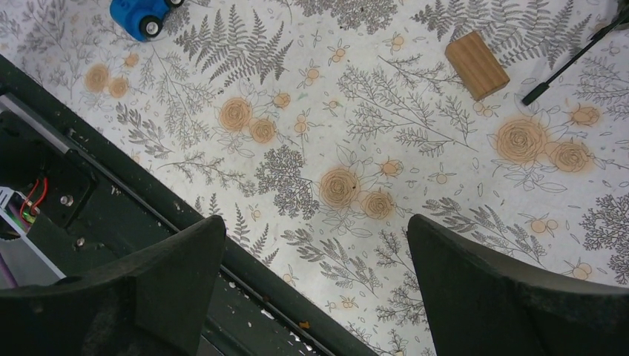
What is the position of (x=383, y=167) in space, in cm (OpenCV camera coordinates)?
(6.5, -1.3, 31.5)

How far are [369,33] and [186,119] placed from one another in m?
0.230

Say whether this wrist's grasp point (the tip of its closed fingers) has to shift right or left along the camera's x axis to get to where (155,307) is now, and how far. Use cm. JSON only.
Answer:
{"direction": "left", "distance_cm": 4.3}

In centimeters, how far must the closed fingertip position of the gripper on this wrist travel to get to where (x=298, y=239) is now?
18.1

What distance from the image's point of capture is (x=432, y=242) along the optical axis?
11.7cm

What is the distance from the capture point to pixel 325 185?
1.070 feet

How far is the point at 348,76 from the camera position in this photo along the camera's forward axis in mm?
338

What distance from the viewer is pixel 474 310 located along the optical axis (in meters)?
0.086

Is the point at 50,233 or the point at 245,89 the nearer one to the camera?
the point at 245,89

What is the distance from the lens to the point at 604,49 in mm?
284

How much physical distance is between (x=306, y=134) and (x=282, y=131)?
0.091ft

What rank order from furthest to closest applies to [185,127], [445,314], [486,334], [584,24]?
1. [185,127]
2. [584,24]
3. [445,314]
4. [486,334]

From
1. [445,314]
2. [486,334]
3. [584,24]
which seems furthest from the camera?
[584,24]

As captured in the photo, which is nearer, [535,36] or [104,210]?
[535,36]

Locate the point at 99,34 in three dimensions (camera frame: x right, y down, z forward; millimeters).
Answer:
(-296, -200, 431)

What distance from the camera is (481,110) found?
30.1 centimetres

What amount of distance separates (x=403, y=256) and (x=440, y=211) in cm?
5.4

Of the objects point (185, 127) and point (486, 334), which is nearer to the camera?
point (486, 334)

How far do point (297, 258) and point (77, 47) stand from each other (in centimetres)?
42.3

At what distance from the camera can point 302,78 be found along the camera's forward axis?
1.148ft

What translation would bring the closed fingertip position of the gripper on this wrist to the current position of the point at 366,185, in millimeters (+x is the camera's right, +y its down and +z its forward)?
(49, -15, 167)

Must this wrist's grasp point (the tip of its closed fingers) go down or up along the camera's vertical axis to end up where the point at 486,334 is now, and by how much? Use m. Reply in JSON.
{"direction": "down", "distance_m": 0.020}

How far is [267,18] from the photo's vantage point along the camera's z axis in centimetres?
37.2

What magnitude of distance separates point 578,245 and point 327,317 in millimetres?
227

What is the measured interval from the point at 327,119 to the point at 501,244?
20.2cm

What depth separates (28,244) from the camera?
404 millimetres

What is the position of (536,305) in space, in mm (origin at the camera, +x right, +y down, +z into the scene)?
(42, 24, 61)
